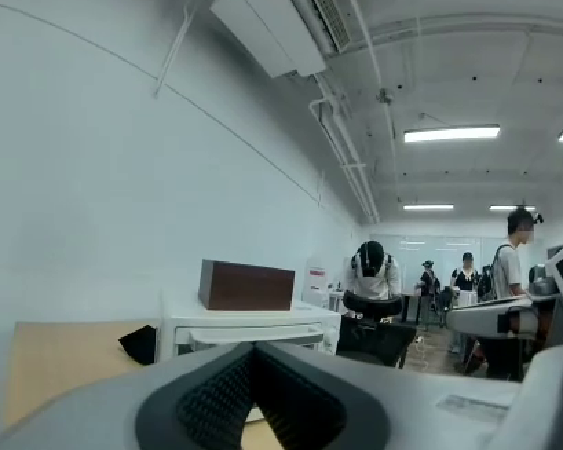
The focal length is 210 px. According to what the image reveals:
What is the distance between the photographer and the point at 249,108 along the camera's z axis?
1.799 metres

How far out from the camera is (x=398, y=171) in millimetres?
4696

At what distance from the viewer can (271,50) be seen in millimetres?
1499

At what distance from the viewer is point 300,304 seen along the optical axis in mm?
561

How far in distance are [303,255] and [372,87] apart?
2531mm

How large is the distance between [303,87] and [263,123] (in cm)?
103.7

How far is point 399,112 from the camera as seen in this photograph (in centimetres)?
292.8

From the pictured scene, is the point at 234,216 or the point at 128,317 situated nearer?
the point at 128,317

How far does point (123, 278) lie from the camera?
837 millimetres

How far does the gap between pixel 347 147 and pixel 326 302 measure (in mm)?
2083

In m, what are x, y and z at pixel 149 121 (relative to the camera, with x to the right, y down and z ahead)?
(-0.730, -0.613, 0.986)

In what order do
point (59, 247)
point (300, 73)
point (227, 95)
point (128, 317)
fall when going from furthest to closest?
1. point (300, 73)
2. point (227, 95)
3. point (128, 317)
4. point (59, 247)

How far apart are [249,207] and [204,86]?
1026 millimetres

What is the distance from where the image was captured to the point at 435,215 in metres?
5.096

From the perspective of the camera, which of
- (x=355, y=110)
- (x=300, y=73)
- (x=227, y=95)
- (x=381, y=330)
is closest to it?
(x=381, y=330)

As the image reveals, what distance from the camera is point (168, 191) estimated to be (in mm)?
1101

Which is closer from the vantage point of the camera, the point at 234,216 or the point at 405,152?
the point at 234,216

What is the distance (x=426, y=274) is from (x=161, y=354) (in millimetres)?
5814

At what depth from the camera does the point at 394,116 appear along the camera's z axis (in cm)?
303.8

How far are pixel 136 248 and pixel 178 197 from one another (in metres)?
0.399

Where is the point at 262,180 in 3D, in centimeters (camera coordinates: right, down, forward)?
(-17.4, -41.3, 192.4)

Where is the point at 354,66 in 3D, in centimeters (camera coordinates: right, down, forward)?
(97.9, -200.8, 232.1)
